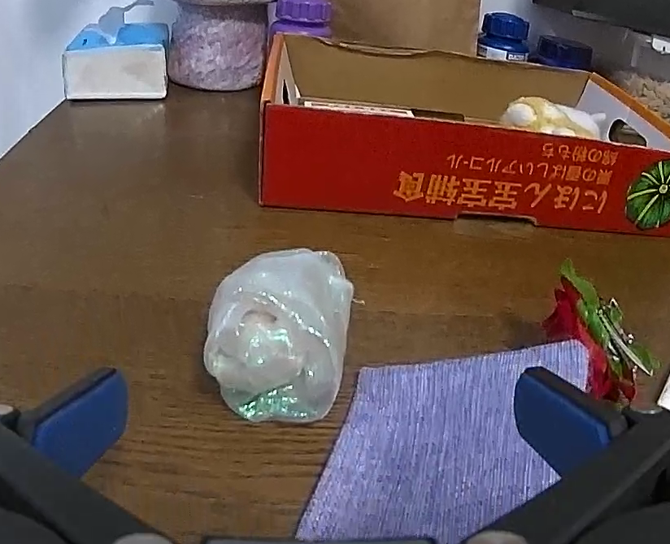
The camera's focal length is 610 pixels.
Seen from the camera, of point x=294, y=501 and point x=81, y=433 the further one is point x=294, y=501.
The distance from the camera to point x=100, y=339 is 26.9cm.
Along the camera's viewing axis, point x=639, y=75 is 59.9cm out.
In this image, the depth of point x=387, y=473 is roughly 21.3cm.
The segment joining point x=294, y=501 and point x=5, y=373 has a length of 14.0cm.
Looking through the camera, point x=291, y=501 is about 20.9cm away.
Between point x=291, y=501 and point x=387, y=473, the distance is 3.6cm.
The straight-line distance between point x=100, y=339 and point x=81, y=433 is 16.7cm.
